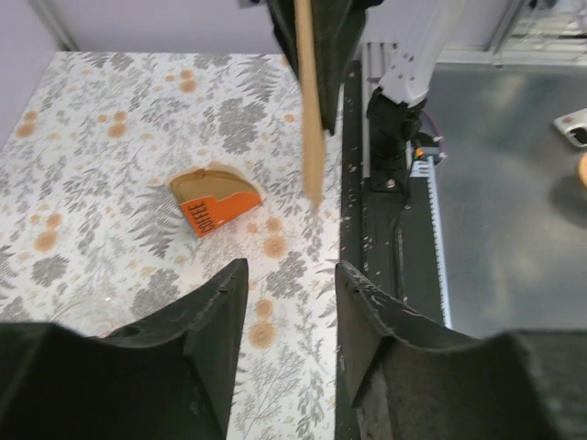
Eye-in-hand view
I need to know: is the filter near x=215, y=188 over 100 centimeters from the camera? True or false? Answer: False.
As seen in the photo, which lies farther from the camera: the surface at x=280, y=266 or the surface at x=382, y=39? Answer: surface at x=382, y=39
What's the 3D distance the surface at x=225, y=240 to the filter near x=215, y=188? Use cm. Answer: 11
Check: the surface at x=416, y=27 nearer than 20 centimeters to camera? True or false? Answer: False.
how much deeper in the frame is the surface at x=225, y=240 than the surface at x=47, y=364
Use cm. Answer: 58
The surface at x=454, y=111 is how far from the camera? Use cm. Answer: 74
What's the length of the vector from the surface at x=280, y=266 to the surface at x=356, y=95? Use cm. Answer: 42
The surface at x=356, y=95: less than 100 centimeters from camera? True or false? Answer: True.
